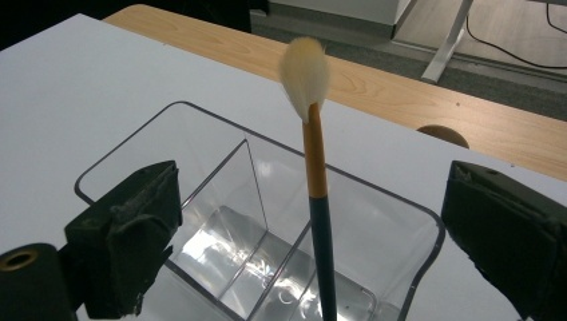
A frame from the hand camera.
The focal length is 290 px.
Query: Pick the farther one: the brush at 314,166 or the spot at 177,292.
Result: The spot at 177,292 is the more distant one.
